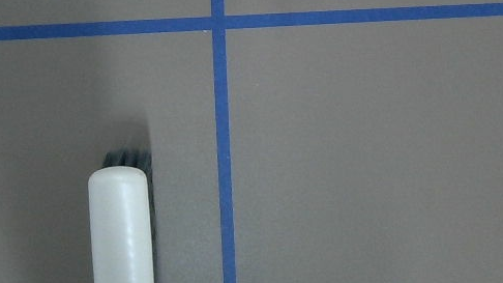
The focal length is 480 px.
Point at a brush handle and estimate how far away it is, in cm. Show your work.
Position in the image: (121, 248)
Edges: (92, 248), (151, 245)
Size in pixels = sqrt((151 - 92)^2 + (248 - 245)^2) = 59 px
True size ≈ 3.7 cm
Depth = focal length * true size / size in pixels = 480 * 3.7 / 59 = 30.1 cm
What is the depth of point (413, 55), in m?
0.368
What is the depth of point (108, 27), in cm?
35.1
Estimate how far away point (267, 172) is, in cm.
36.8
